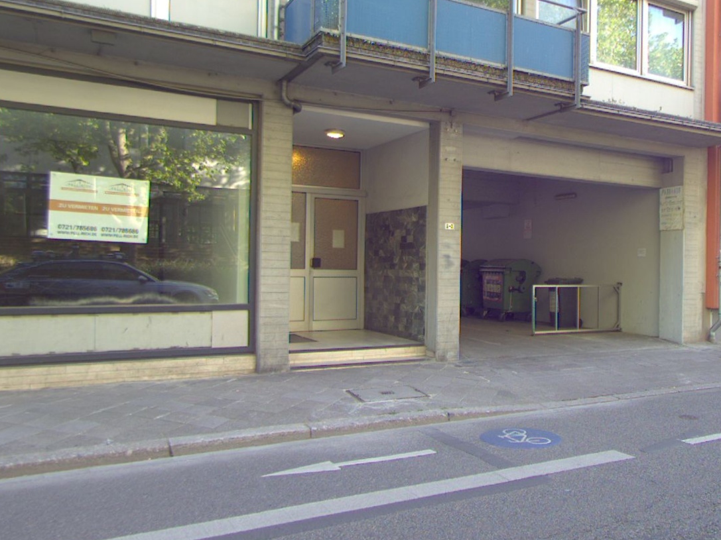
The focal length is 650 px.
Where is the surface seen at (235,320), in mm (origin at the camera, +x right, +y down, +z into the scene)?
(-1521, 601, 8345)

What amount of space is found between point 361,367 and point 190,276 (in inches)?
196

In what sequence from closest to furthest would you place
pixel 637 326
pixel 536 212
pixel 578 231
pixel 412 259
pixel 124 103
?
pixel 124 103 → pixel 412 259 → pixel 637 326 → pixel 578 231 → pixel 536 212

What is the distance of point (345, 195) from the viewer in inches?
453

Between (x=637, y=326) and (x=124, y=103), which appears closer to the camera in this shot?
(x=124, y=103)

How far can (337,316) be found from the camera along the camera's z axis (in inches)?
453

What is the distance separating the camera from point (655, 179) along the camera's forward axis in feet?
39.2

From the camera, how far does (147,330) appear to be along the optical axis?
314 inches

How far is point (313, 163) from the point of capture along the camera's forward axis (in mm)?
11259

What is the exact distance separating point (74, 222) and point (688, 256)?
33.2ft

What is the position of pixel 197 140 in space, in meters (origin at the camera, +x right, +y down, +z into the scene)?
(-2.23, -1.72, 9.32)

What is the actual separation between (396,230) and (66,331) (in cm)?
480

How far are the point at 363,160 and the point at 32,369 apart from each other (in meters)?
6.15

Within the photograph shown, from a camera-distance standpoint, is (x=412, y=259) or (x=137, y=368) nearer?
(x=137, y=368)

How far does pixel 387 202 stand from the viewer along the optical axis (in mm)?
10707

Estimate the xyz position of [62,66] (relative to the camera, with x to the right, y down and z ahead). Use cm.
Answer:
(-321, -214, 751)

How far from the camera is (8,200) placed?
19.8 meters

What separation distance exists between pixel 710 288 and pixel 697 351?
1.93 metres

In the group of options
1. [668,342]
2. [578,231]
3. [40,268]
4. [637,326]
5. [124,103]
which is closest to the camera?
[124,103]

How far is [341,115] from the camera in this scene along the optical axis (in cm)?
929

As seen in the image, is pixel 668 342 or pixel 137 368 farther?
pixel 668 342

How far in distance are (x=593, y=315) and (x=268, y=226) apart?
7.65 meters

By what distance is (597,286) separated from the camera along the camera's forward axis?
1361cm
